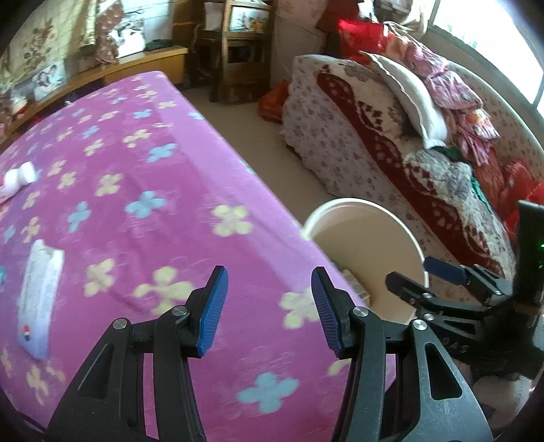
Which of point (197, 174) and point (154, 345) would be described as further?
point (197, 174)

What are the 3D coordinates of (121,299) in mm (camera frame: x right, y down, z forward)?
(-128, 67, 138)

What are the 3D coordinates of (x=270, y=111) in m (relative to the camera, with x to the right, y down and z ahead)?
(0.004, -0.652, 1.108)

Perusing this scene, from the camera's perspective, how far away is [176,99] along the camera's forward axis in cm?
34.4

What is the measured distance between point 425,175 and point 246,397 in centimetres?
63.7

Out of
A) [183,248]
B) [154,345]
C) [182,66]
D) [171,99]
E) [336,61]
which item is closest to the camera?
[154,345]

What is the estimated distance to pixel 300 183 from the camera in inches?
35.35

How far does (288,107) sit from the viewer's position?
2.806ft

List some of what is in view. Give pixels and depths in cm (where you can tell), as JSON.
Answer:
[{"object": "flat white wrapper", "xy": [41, 296]}, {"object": "counter", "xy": [143, 218], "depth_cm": 18.7}]

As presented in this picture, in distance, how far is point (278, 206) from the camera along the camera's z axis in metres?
0.23

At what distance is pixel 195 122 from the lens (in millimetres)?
298

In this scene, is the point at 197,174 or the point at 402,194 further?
the point at 402,194

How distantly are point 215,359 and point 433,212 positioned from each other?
24.05 inches

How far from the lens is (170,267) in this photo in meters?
0.17

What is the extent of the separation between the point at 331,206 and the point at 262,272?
222 millimetres

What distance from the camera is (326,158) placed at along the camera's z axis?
30.97 inches

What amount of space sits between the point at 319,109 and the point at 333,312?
2.590 feet

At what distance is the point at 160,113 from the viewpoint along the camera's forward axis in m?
0.31
